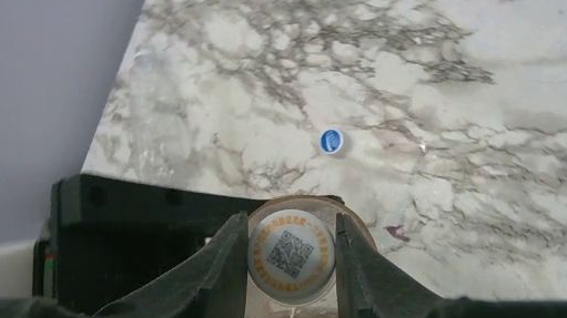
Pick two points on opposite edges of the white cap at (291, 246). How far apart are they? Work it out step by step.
Actual size: about 2.9 cm
Edge pixels: (291, 209), (291, 304)
Size in the image = 304 - 209 = 95 px
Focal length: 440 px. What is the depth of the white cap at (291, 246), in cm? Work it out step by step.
Distance from the camera = focal length * actual size / size in the image = 440 * 2.9 / 95 = 13.4 cm
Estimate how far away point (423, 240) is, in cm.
41.8
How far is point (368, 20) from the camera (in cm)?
48.3
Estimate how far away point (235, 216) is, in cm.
14.2
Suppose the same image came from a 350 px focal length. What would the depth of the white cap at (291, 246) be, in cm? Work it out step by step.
Distance from the camera = focal length * actual size / size in the image = 350 * 2.9 / 95 = 10.7 cm
